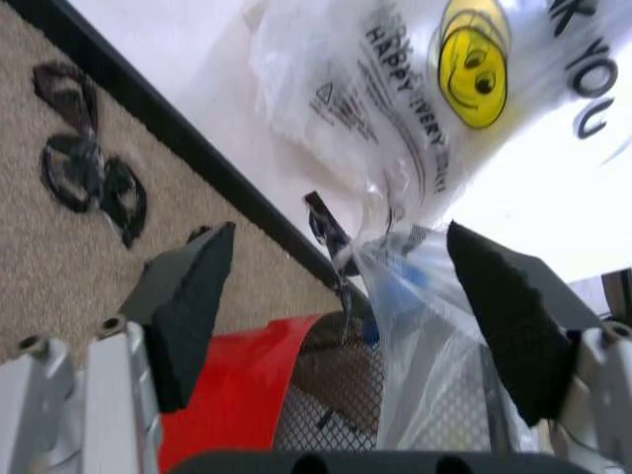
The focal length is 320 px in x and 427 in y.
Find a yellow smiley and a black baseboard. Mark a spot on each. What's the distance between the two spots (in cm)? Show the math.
Yellow smiley: at (475, 32), depth: about 29.4 cm
Black baseboard: at (64, 27), depth: about 33.9 cm
Gap in the image plane: about 41.6 cm
Depth gap = 33.9 - 29.4 = 4.5 cm
Distance = sqrt(gap in the image plane^2 + depth gap^2) = sqrt(41.6^2 + 4.5^2) = 41.8 cm
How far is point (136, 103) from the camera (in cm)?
39.6
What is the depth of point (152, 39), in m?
0.346
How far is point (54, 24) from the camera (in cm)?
33.7
